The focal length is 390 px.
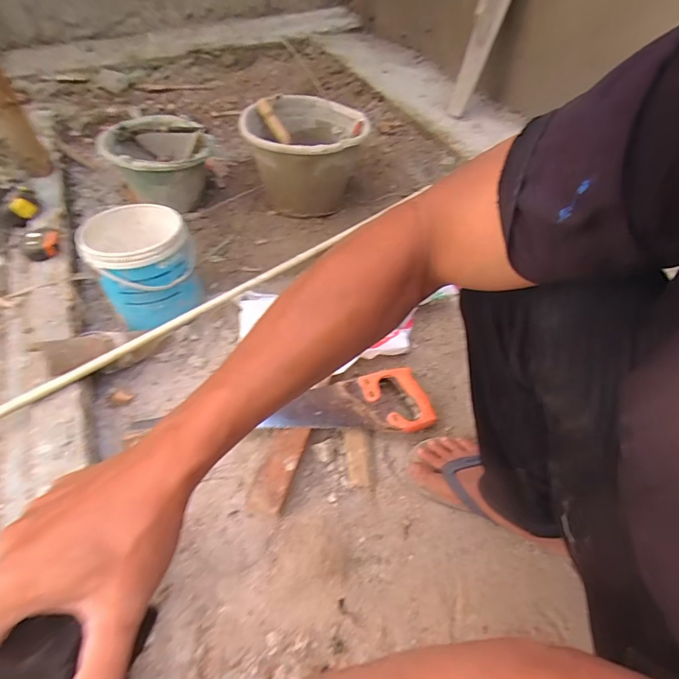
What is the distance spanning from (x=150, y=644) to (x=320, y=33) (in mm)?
2297

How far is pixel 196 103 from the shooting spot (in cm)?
150.5

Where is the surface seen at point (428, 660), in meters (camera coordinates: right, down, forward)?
(0.056, 0.202, 0.246)

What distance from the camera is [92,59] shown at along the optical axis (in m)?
1.628

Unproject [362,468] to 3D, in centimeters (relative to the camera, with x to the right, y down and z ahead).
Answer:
(3.5, 19.7, 59.6)

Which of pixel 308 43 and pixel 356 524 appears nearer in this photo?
pixel 356 524

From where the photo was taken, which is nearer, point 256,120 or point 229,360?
point 229,360

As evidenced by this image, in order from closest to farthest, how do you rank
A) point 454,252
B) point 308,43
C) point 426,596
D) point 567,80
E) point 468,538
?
point 454,252
point 426,596
point 468,538
point 567,80
point 308,43

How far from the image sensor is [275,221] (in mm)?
980

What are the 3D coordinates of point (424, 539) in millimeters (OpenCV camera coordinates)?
(123, 288, 565)

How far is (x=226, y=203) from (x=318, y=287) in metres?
0.878

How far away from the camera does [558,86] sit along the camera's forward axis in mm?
1249

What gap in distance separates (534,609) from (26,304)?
3.086 ft

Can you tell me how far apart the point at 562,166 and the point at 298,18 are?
2.394m

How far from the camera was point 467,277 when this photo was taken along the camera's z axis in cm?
27.2

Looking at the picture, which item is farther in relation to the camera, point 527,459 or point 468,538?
point 468,538

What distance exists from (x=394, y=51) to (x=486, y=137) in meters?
0.775

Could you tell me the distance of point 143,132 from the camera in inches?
36.61

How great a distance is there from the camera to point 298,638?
48.4 centimetres

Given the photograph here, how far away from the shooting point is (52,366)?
592 mm

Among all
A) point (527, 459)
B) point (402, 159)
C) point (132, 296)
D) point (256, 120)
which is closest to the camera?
point (527, 459)

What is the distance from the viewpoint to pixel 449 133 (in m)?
1.144

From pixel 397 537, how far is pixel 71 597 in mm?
445
